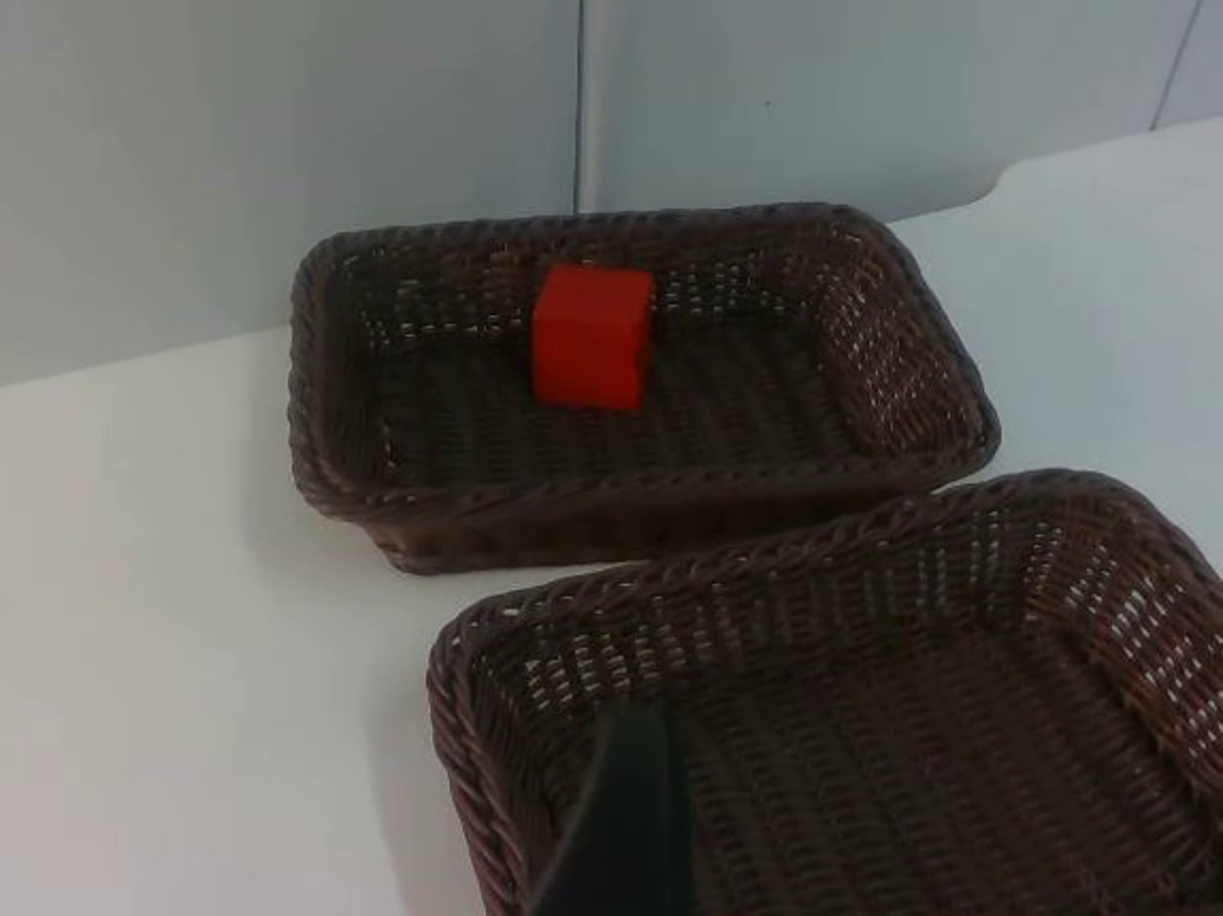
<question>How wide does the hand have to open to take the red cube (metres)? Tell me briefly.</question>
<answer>The width across the red cube works out to 0.053m.</answer>
